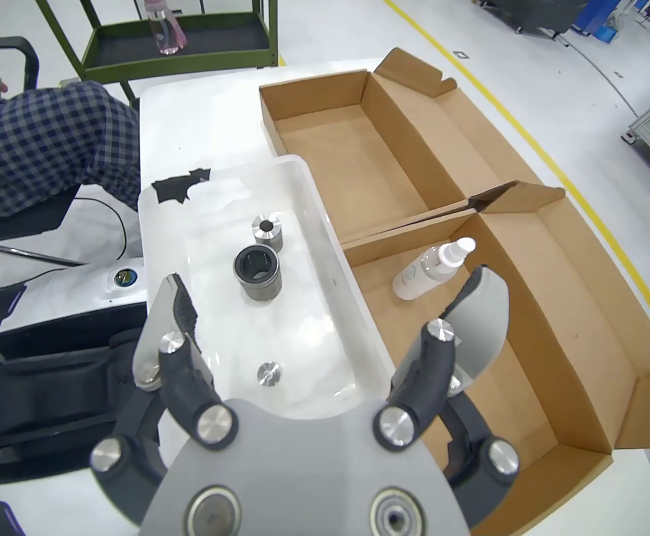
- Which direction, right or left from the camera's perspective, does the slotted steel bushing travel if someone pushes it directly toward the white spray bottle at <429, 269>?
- Right.
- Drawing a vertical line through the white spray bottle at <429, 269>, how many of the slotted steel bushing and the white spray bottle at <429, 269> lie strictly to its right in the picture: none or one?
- None.
